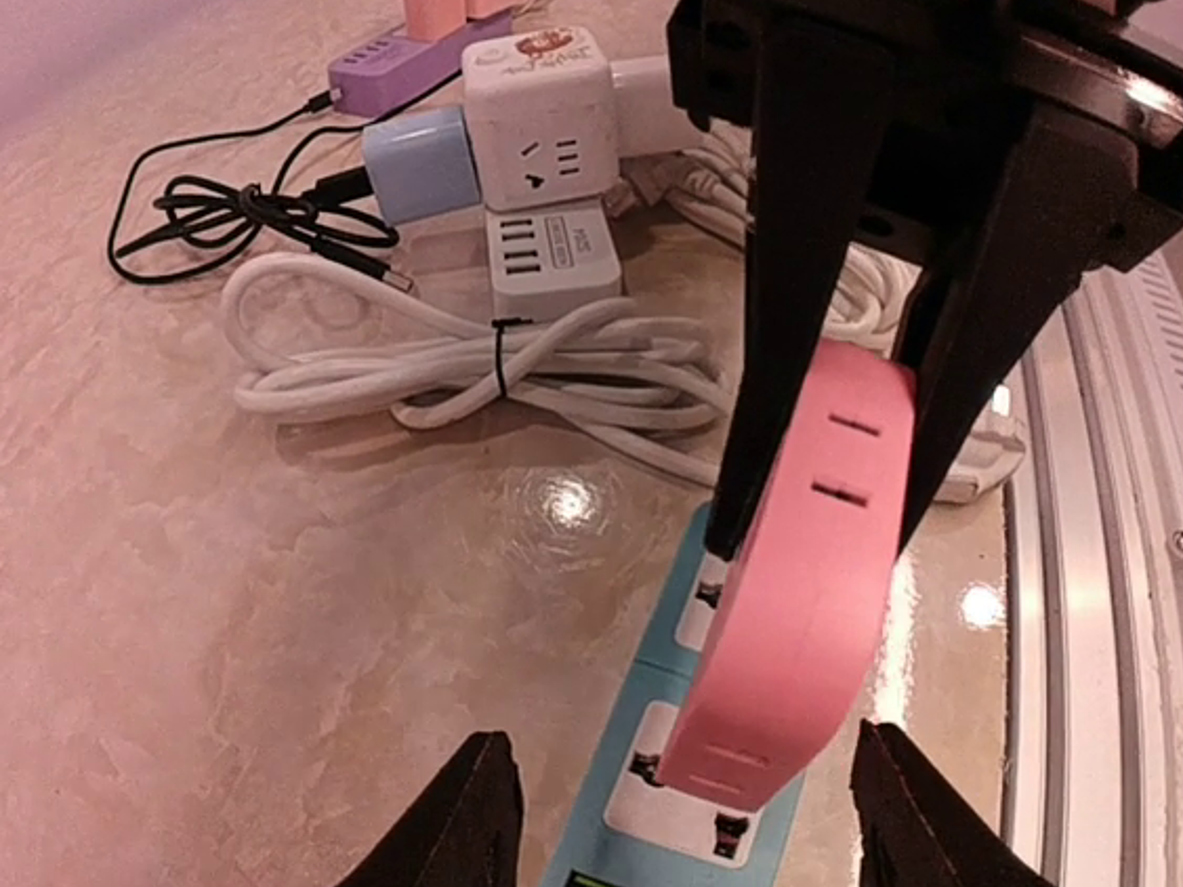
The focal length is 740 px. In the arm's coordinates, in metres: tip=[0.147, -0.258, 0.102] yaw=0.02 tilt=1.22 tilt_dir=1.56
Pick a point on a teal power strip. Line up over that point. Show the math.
Teal power strip: pixel (641, 839)
Spot straight below the gripper: (683, 762)
Gap right in the image ~ -0.004 m
Gap up in the image ~ 0.000 m
Image right, in the arm's axes = (cos(yaw), sin(yaw)) = (cos(0.02), sin(0.02)) = (1.000, 0.020)
Image up, in the arm's axes = (-sin(yaw), cos(yaw)) = (-0.020, 1.000)
Move = gap right * image right + gap up * image up = -0.004 * (1.000, 0.020) + 0.000 * (-0.020, 1.000) = (-0.004, 0.000) m
New position = tip + move = (0.147, -0.258) + (-0.004, 0.000) = (0.143, -0.258) m
Length of the move = sqrt((-0.004)**2 + 0.000**2) = 0.004 m
Lined up already (within 0.02 m)? 0.004 < 0.02, so yes
